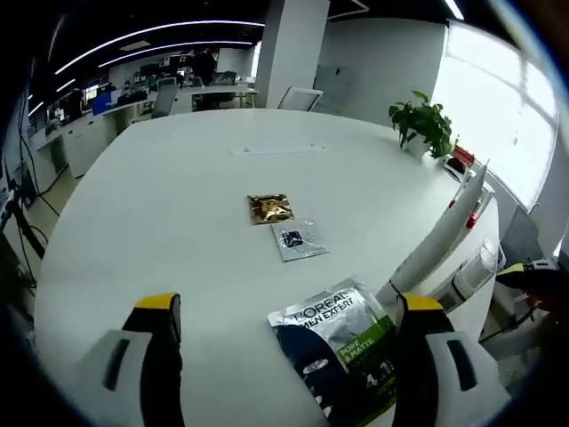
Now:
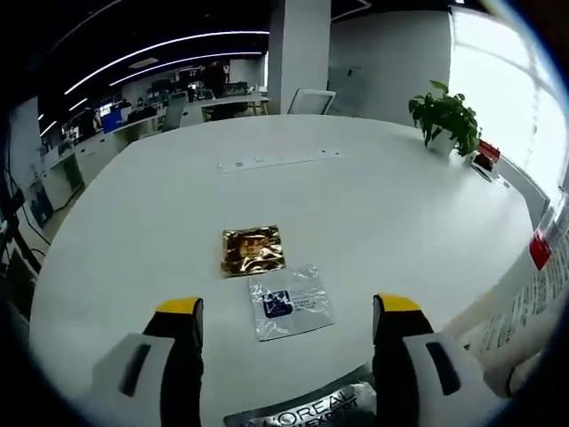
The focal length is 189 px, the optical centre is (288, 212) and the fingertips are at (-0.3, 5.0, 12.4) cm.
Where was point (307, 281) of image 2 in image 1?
[310, 227]
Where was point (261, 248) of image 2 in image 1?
[276, 207]
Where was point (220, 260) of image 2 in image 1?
[249, 213]
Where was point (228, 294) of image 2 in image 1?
[257, 234]
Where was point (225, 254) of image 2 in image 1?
[251, 210]
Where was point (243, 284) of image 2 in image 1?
[268, 228]
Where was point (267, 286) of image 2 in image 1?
[284, 229]
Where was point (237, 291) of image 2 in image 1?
[264, 232]
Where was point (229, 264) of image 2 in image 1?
[256, 216]
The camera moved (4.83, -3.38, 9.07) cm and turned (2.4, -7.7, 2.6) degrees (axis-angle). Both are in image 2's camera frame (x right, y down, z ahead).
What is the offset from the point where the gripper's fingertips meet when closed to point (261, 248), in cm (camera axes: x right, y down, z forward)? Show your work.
In image 1: (276, 207)
Lens distortion: small
Without the rotation = (276, 207) rotated by (-2.4, 7.7, -2.6) degrees = (301, 215)
Shift in x = 301 - 261 = 40 px
Pixels from centre = 301 - 288 = 13 px
Depth = (focal length × move right - pixels from centre × move ahead) / shift = (189 × 4.83 - 13 × 9.07) / 40 = (912.87 - 117.91) / 40 = 794.96 / 40 = 19.9 cm
Right of the camera = (x - centre x) × depth / focal length = (261 - 288) × 19.9 / 189 = -2.8 cm
Down from the camera = (y - centre y) × depth / focal length = (248 - 212) × 19.9 / 189 = 3.8 cm
Offset = (right, down, depth) - fingertips = (-2.8, 3.8, 19.9) - (-0.3, 5.0, 12.4) = (-2.5, -1.2, 7.5) cm
Between the fingers? no
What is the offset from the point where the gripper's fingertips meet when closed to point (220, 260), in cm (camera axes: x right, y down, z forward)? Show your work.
In image 1: (249, 213)
Lens distortion: small
Without the rotation = (249, 213) rotated by (-2.4, 7.7, -2.6) degrees = (275, 222)
Shift in x = 275 - 220 = 55 px
Pixels from centre = 275 - 288 = -13 px
Depth = (focal length × move right - pixels from centre × move ahead) / shift = (189 × 4.83 - (-13) × 9.07) / 55 = (912.87 - (-117.91)) / 55 = 1030.78 / 55 = 18.7 cm
Right of the camera ≈ -7.2 cm
Down from the camera ≈ 5.0 cm
Offset = (right, down, depth) - fingertips = (-7.2, 5.0, 18.7) - (-0.3, 5.0, 12.4) = (-6.9, 0.0, 6.3) cm
Between the fingers? no
